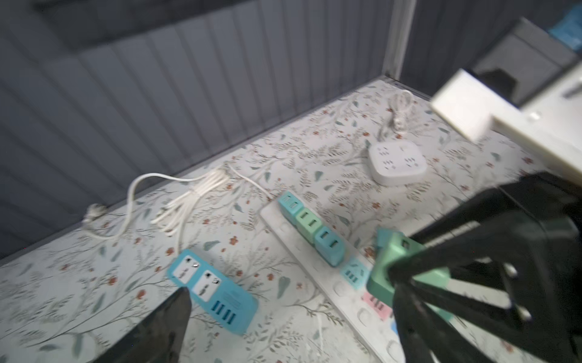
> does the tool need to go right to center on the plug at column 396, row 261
Yep.
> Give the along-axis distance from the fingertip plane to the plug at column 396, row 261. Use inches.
1.8 in.
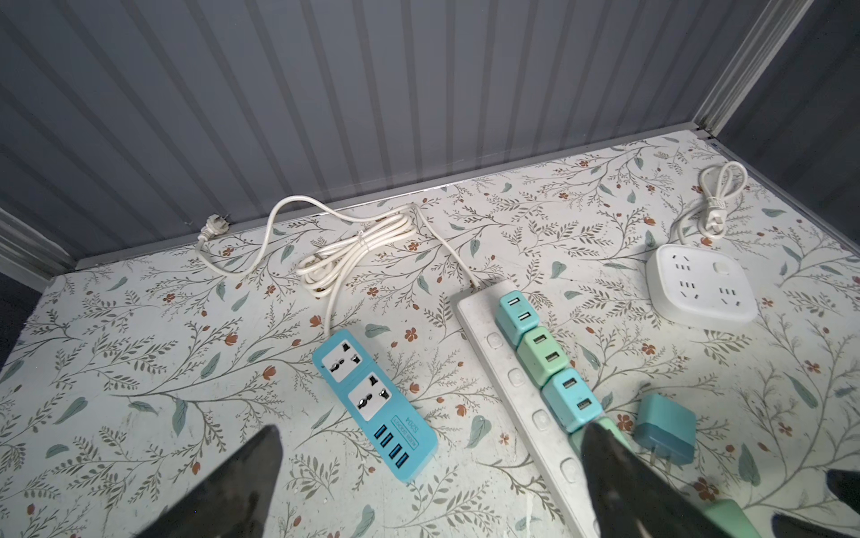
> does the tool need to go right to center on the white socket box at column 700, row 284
Yep.
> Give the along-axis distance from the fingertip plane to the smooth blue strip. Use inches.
6.2 in.
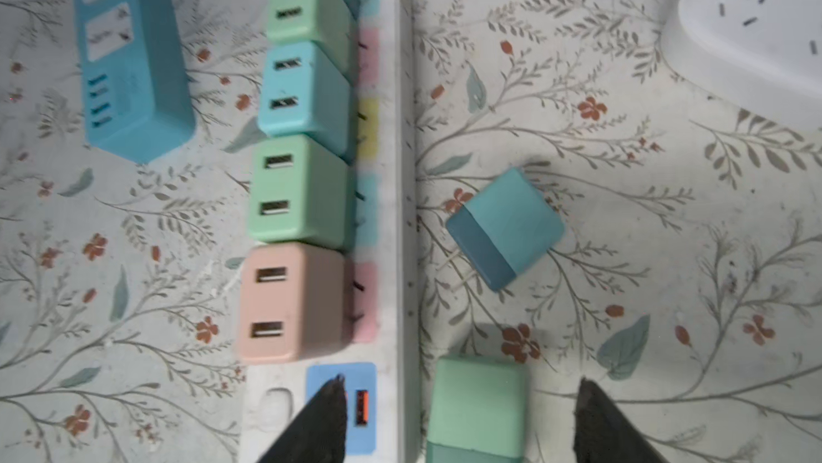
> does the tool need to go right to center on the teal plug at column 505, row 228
Yep.
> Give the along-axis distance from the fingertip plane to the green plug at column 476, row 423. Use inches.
1.5 in.
